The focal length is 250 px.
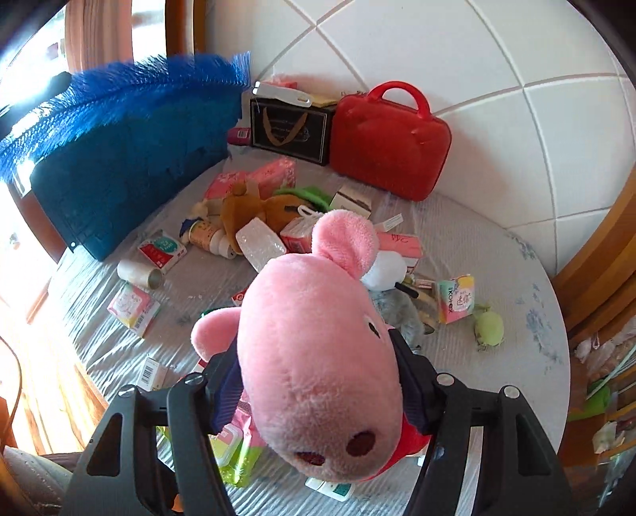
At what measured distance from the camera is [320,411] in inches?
2.37

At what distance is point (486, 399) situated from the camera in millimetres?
64

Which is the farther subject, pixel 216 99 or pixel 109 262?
pixel 216 99

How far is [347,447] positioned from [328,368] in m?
0.026

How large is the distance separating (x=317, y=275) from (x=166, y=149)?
540 millimetres

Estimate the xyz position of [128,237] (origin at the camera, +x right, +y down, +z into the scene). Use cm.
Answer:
(-46.6, -7.5, 46.4)

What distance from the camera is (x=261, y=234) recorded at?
34.3 cm

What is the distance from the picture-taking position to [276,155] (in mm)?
713

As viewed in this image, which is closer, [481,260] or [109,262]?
[109,262]

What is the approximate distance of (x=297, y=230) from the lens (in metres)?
0.356

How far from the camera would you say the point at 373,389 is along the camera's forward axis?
6.7 centimetres

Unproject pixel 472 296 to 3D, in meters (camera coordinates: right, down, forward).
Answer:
(0.287, 0.053, 0.387)

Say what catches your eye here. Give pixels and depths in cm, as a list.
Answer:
- worktop (477, 377): 34.4 cm
- pink pig (318, 357): 7.0 cm

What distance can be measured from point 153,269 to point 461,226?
29.64 inches

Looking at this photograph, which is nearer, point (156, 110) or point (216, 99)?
point (156, 110)

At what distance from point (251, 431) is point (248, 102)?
889 millimetres

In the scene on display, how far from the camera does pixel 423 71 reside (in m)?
0.444

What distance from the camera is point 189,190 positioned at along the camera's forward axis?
0.565m
